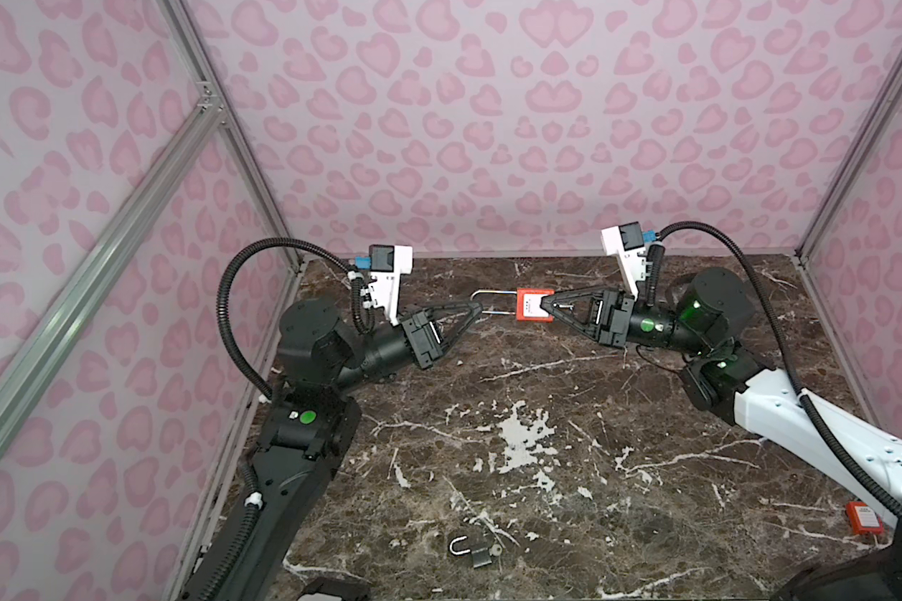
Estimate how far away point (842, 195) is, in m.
1.112
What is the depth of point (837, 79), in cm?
95.8
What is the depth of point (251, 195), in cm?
108.3
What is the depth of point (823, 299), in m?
1.201
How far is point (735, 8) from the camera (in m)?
0.874
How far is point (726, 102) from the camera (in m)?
0.989
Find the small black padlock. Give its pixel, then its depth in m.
(481, 557), 0.810 m
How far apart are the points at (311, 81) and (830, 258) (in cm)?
112.8
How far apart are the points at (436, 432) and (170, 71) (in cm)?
73.5
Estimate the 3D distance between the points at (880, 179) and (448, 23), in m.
0.851
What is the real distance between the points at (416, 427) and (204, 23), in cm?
76.0
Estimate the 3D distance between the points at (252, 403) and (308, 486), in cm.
62.0
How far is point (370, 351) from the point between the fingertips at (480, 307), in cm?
14.1
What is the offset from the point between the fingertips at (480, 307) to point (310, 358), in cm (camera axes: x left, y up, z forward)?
14.8, -4.6, -15.2
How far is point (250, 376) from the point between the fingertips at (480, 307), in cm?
26.0
